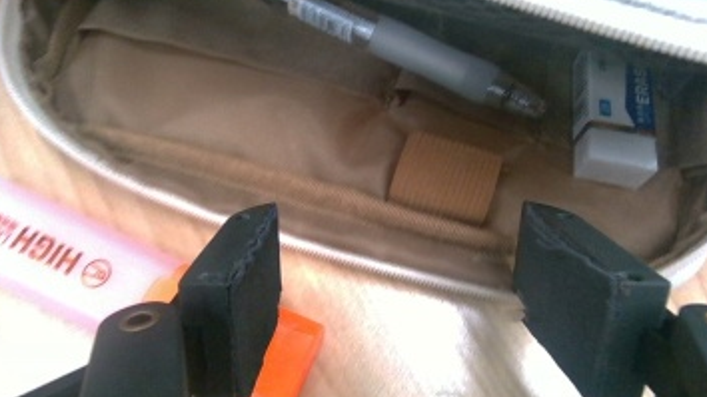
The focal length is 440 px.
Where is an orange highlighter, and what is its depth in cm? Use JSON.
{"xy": [20, 242], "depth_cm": 11.2}
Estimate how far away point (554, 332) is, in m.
0.078
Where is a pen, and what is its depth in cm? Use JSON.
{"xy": [466, 74], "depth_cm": 12.6}
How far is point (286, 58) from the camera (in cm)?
14.2
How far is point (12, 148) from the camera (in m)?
0.139
